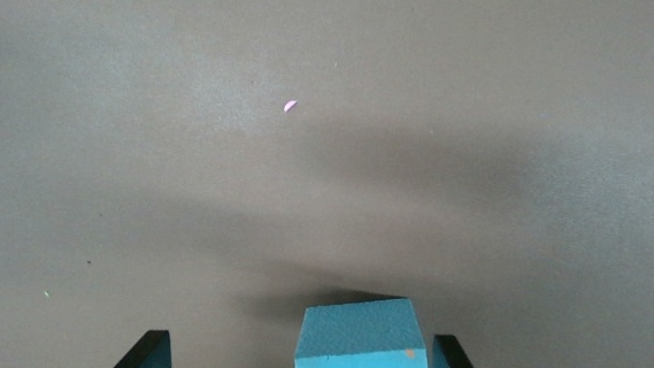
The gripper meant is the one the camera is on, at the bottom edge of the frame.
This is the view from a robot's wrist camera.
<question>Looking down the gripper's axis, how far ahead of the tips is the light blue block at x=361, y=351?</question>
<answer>I'd say 0.03 m.</answer>
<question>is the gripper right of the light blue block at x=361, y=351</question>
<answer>no</answer>
